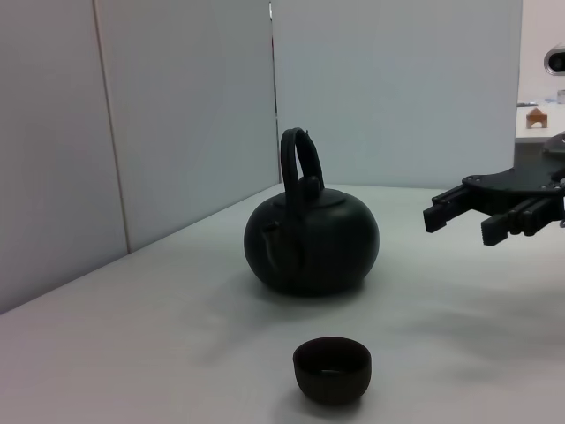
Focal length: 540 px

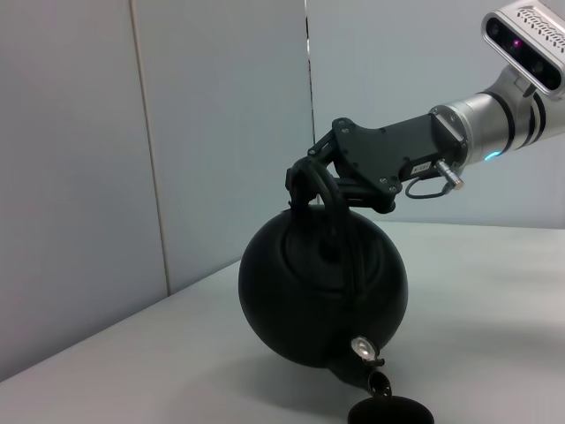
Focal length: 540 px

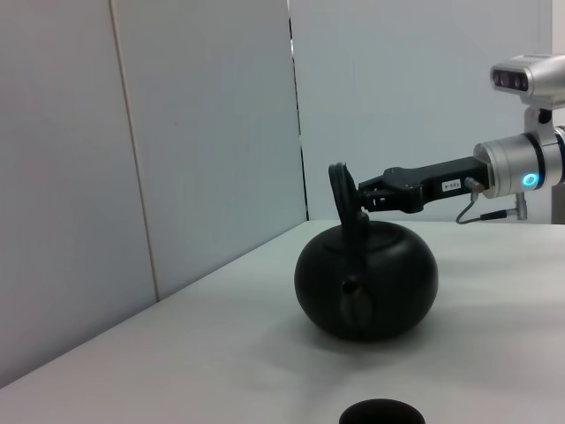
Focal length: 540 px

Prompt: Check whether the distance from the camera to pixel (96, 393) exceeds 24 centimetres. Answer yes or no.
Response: Yes

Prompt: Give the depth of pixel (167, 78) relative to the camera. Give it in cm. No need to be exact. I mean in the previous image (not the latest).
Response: Somewhere near 64 centimetres.

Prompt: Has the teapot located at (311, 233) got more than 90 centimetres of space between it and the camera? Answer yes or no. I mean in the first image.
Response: No

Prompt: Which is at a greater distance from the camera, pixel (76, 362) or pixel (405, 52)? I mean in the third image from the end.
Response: Pixel (405, 52), I'd say.

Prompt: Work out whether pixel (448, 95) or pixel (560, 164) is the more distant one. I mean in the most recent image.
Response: Pixel (448, 95) sits farther back.

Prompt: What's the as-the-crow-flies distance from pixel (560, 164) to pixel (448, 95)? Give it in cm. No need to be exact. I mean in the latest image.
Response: 37 centimetres or so.

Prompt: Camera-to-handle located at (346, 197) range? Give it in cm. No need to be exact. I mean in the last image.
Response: About 49 centimetres from the camera.

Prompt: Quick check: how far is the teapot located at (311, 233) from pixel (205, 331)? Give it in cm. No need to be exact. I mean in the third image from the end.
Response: About 12 centimetres, straight-line.

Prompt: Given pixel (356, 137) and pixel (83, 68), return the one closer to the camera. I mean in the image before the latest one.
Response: I'd say pixel (356, 137).

